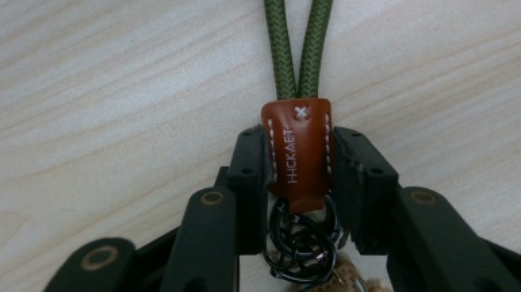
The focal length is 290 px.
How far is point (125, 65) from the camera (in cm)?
11.3
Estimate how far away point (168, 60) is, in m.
0.11
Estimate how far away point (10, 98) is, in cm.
11.5
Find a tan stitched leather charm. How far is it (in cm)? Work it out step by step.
Position in the image: (297, 119)
Edge pixels: (295, 99), (302, 211)
Size in the image = √((302 − 295)² + (211 − 99)²) = 112 px
True size ≈ 3.4 cm
Distance = focal length × true size ÷ size in the image = 290 × 3.4 ÷ 112 = 8.8 cm
